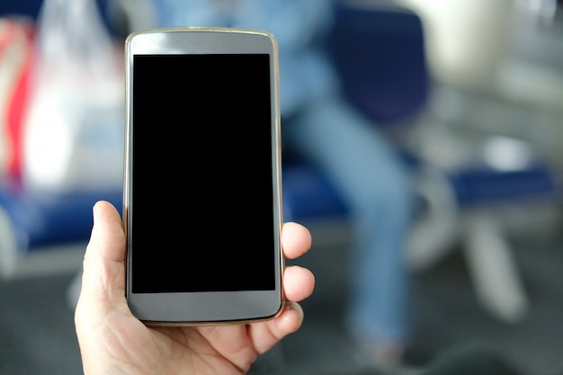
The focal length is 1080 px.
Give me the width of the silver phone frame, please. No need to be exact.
8 cm or so.

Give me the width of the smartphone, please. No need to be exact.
About 8 cm across.

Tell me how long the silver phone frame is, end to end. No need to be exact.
That's around 15 cm.

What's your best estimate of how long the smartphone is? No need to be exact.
15 cm, roughly.

